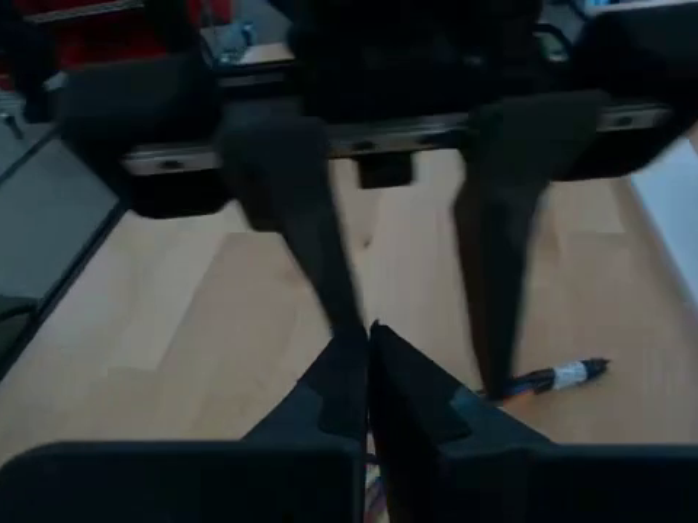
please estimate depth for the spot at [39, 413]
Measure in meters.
0.294m
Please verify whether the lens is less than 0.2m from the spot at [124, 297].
nope
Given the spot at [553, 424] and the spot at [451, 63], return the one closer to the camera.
the spot at [451, 63]
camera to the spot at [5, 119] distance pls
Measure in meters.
2.436m
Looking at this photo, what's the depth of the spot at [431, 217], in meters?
0.372m
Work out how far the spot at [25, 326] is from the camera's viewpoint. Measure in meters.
0.352m
